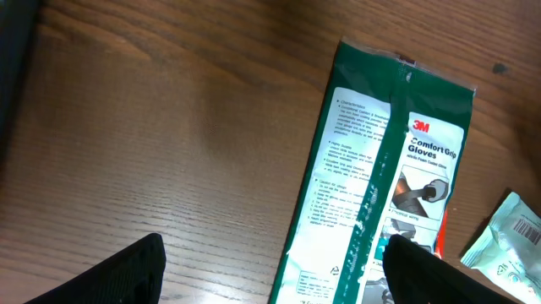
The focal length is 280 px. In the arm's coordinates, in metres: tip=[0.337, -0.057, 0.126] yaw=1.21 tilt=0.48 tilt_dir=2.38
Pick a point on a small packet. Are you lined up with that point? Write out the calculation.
Small packet: pixel (504, 253)
Spot straight below the gripper: (239, 189)
Offset right in the image ~ 0.259 m
Offset up in the image ~ -0.069 m
Image right, in the arm's axes = (cos(yaw), sin(yaw)) = (cos(1.21), sin(1.21)) = (0.353, 0.936)
Image up, in the arm's axes = (-sin(yaw), cos(yaw)) = (-0.936, 0.353)
Move = offset right * image right + offset up * image up = 0.259 * (0.353, 0.936) + (-0.069) * (-0.936, 0.353) = (0.156, 0.218) m
Target = tip + move = (0.337, -0.057) + (0.156, 0.218) = (0.493, 0.161) m
Distance to move = sqrt(0.156**2 + 0.218**2) = 0.268 m
Lined up (within 0.02 m)? 0.268 >= 0.02, so no
